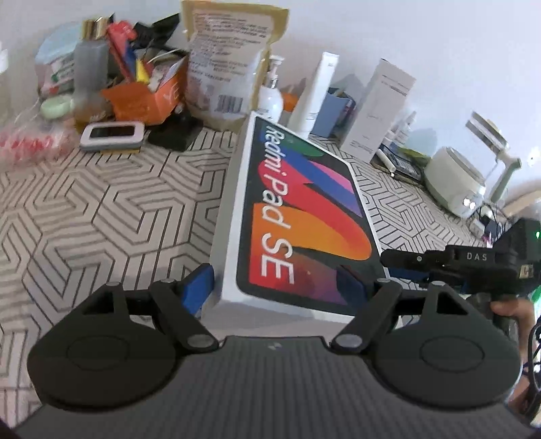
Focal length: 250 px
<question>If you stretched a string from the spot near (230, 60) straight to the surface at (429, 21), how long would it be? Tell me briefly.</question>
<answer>About 0.483 meters.</answer>
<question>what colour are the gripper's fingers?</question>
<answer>black</answer>
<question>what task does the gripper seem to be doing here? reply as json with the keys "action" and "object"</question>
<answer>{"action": "grasping", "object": "tablet box"}</answer>
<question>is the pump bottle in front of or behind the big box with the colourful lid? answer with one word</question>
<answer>behind</answer>
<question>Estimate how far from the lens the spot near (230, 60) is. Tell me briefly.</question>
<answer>Roughly 0.335 meters.</answer>
